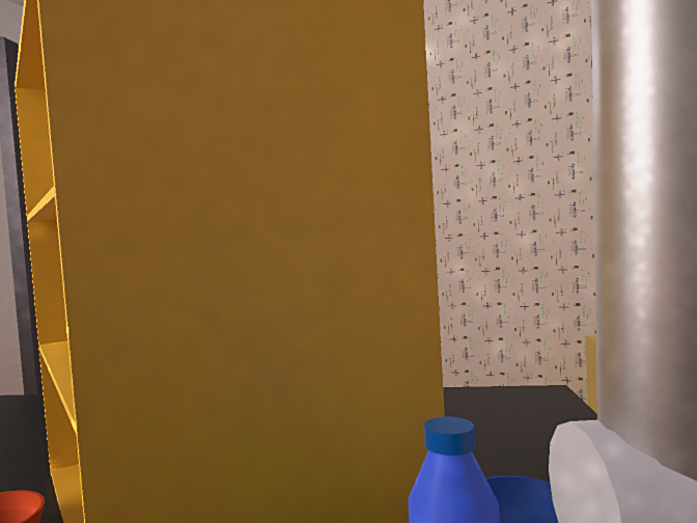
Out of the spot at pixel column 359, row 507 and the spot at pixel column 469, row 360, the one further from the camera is the spot at pixel column 469, row 360.
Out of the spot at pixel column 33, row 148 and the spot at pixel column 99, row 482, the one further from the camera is the spot at pixel column 33, row 148.
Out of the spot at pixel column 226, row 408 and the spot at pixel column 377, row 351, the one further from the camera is the spot at pixel column 377, row 351.
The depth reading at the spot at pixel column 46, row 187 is 65.9 centimeters.
